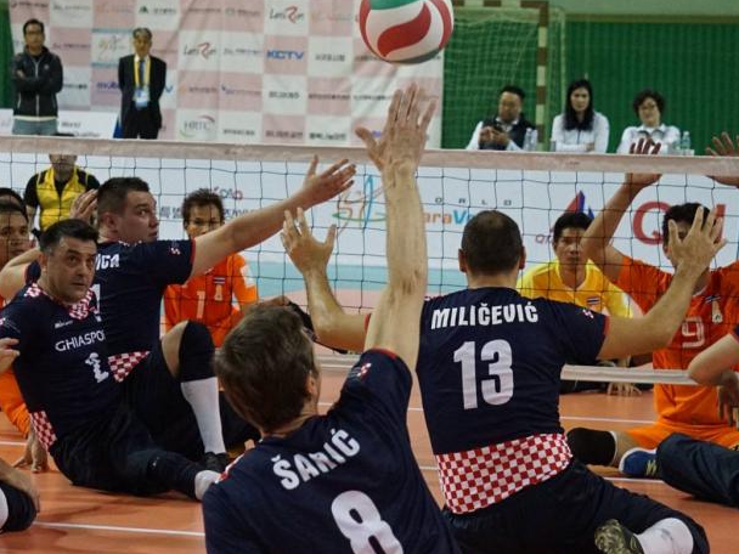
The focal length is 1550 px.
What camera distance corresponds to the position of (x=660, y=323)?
5.02 meters

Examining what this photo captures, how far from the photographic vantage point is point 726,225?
15281 millimetres

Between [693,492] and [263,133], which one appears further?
[263,133]

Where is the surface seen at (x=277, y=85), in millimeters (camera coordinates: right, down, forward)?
(-1339, -2787, 22620)

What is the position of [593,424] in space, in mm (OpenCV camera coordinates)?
(1307, 862, 9046)

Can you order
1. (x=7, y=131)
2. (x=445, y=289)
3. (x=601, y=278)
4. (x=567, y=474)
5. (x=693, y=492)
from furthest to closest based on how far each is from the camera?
(x=7, y=131) → (x=445, y=289) → (x=601, y=278) → (x=693, y=492) → (x=567, y=474)

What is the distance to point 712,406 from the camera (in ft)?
26.3

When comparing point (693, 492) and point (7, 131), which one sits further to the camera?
point (7, 131)

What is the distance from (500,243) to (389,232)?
78.9 inches

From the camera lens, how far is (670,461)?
725 cm

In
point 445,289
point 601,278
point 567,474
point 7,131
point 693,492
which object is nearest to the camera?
point 567,474

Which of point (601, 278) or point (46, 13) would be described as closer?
point (601, 278)

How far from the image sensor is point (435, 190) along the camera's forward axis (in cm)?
1643

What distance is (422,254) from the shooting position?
3444 mm

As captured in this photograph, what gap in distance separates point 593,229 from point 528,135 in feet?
30.3

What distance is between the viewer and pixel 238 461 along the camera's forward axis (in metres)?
3.11

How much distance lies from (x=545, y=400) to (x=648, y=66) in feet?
60.5

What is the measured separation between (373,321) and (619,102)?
20531mm

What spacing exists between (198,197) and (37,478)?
1817 mm

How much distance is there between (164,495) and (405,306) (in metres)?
4.08

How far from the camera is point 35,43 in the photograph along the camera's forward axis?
63.4 feet

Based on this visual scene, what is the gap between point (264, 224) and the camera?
6550 mm

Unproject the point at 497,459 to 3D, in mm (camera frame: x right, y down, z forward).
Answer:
(451, 643, 5442)
